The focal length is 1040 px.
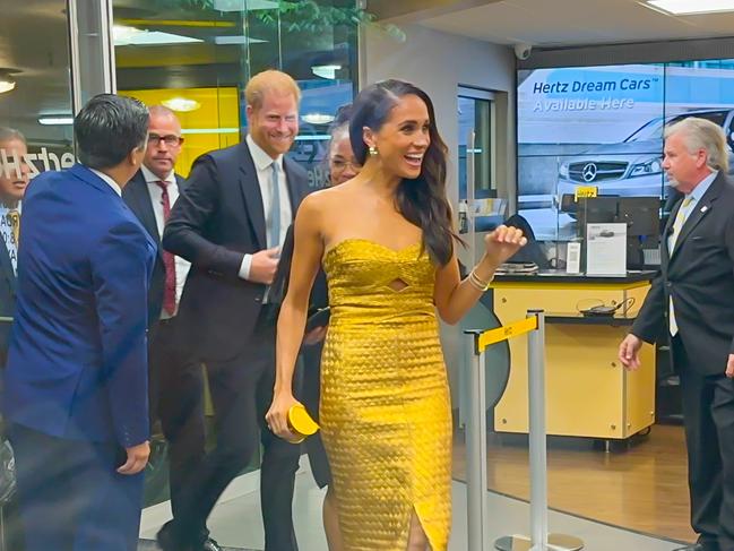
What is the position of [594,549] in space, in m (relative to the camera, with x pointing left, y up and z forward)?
(-0.86, -1.03, 3.93)

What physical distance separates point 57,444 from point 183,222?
79 cm

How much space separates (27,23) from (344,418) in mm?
1562

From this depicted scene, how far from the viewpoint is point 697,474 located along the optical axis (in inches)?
146

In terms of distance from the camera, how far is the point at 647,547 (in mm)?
3951

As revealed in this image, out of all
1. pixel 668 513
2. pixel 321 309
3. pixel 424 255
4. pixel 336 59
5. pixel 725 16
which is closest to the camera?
pixel 424 255

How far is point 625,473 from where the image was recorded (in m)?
5.16

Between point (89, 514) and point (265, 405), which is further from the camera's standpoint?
point (265, 405)

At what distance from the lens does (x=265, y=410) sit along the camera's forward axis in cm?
315

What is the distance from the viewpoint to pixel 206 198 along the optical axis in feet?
9.91

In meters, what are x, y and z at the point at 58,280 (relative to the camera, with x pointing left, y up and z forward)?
(0.69, -0.01, 2.34)

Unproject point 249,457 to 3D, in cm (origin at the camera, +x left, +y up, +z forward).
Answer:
(37, -58, 329)

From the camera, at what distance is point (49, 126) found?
305 cm

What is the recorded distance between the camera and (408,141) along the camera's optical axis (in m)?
2.28

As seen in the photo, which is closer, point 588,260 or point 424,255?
point 424,255

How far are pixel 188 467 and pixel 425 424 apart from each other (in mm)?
1327

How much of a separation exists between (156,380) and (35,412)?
2.57 ft

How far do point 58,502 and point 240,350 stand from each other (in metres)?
0.73

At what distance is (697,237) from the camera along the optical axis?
355cm

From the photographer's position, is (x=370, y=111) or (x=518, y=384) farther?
(x=518, y=384)

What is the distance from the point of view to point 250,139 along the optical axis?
3.10m

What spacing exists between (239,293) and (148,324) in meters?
0.35

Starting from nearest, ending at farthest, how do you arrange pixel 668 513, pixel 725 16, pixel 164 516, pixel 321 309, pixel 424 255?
1. pixel 424 255
2. pixel 321 309
3. pixel 164 516
4. pixel 668 513
5. pixel 725 16
